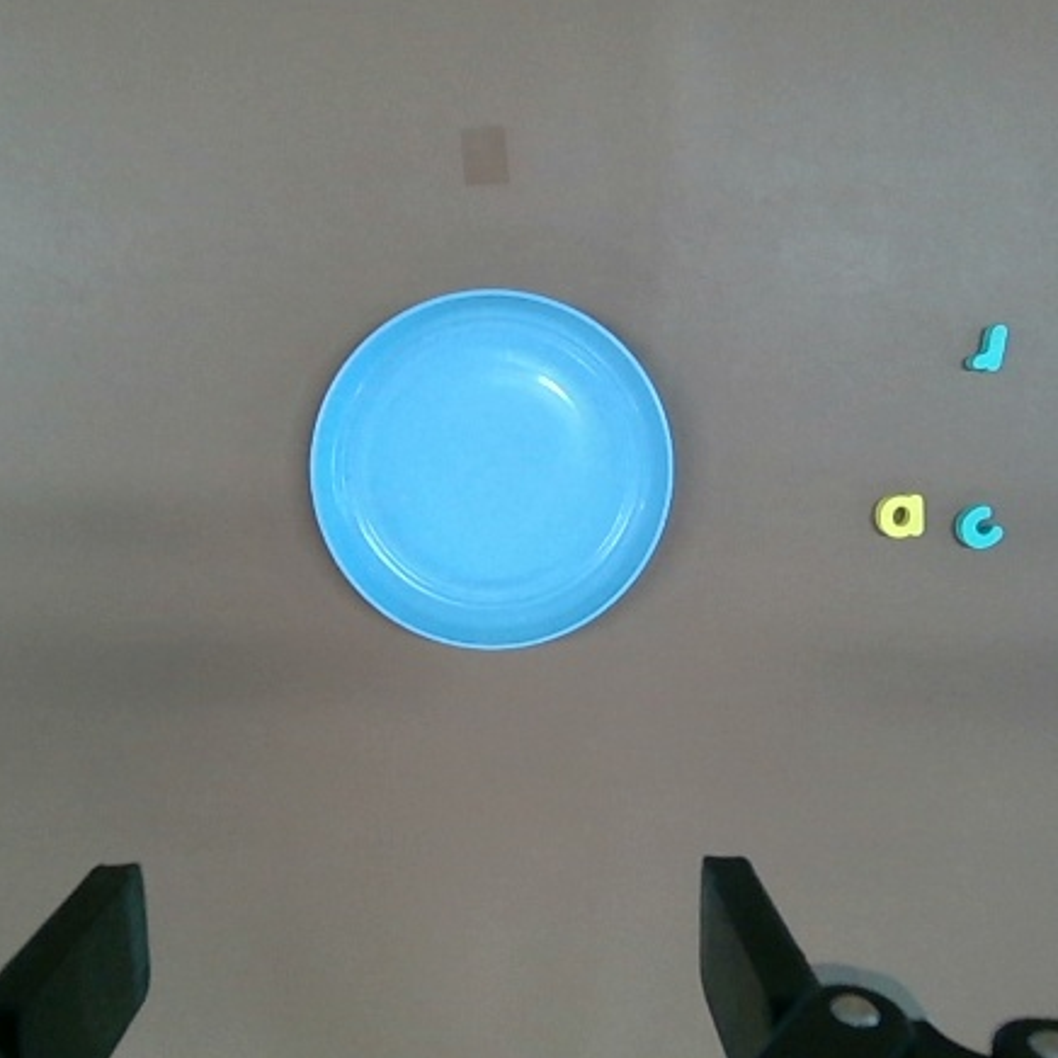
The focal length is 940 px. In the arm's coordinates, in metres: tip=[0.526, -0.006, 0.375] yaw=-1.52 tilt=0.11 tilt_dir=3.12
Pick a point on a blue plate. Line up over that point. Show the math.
Blue plate: pixel (491, 467)
Spot straight below the gripper: (475, 504)
Gap right in the image ~ 0.010 m
Gap up in the image ~ 0.021 m
Image right, in the arm's axes = (cos(yaw), sin(yaw)) = (cos(-1.52), sin(-1.52)) = (0.051, -0.999)
Image up, in the arm's axes = (-sin(yaw), cos(yaw)) = (0.999, 0.051)
Move = gap right * image right + gap up * image up = 0.010 * (0.051, -0.999) + 0.021 * (0.999, 0.051) = (0.021, -0.009) m
New position = tip + move = (0.526, -0.006) + (0.021, -0.009) = (0.547, -0.015) m
Distance to move = sqrt(0.021**2 + (-0.009)**2) = 0.023 m
Lined up already (within 0.02 m)? 0.023 >= 0.02, so no
